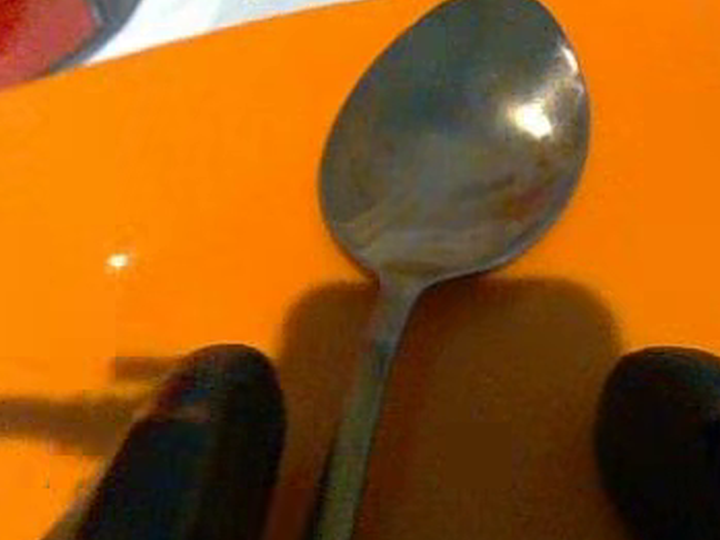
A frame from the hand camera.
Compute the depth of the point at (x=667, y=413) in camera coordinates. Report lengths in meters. 0.084m
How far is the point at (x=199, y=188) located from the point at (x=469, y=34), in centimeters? 4.7cm
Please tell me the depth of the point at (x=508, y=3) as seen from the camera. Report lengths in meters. 0.128m
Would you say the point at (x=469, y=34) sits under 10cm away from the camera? Nope
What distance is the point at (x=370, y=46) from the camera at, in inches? 5.1in
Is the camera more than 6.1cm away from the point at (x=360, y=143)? Yep
